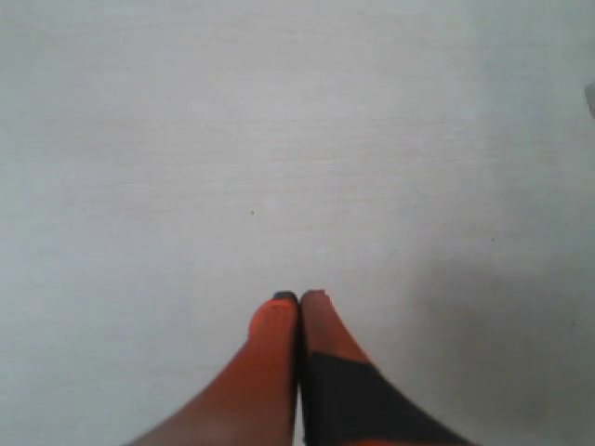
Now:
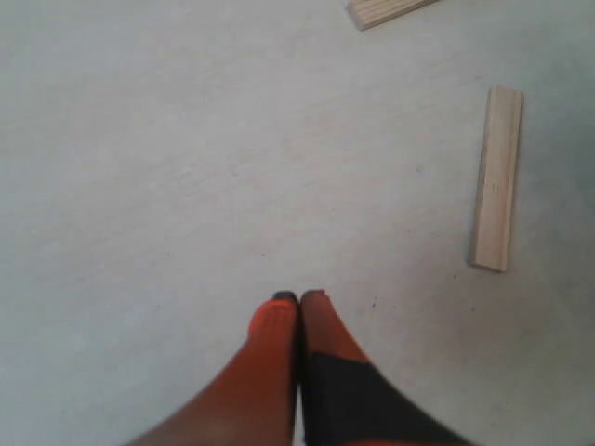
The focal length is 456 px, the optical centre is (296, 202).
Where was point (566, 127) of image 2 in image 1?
out of view
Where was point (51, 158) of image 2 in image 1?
[344, 82]
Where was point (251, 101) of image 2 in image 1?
[527, 92]
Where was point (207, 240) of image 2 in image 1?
[452, 208]
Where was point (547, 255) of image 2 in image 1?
out of view
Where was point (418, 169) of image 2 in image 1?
out of view
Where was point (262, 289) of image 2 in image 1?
[486, 271]
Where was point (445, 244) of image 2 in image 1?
out of view
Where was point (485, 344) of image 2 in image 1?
out of view
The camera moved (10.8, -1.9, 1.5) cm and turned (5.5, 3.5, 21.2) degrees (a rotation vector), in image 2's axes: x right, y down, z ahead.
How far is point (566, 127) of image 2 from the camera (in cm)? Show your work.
In image 1: out of view, so can't triangulate
Estimated depth ~ 26.8 cm
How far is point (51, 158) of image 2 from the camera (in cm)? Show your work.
In image 1: (344, 82)
Lens distortion: small
Without the rotation = (344, 82) rotated by (-5.5, -3.5, -21.2) degrees = (278, 123)
Shift in x = 278 - 51 = 227 px
Pixels from centre = 278 - 296 = -18 px
Depth = (focal length * move right - pixels from centre * move ahead) / shift = (456 * 10.8 - (-18) * 1.5) / 227 = (4924.8 - (-27)) / 227 = 4951.8 / 227 = 21.8 cm
